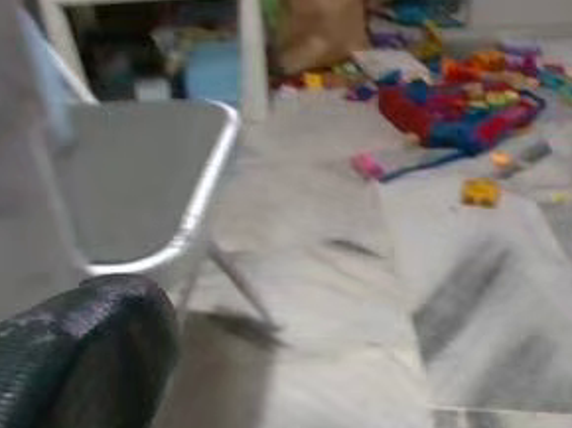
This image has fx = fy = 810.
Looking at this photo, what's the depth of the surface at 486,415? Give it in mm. 1070 millimeters
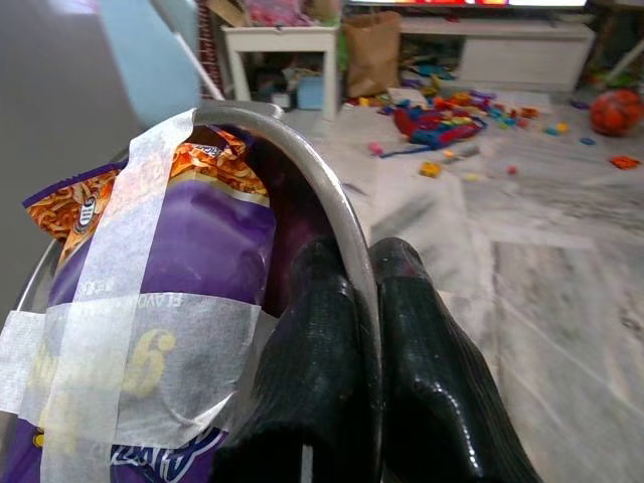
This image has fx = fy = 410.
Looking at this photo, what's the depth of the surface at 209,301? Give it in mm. 98 millimeters
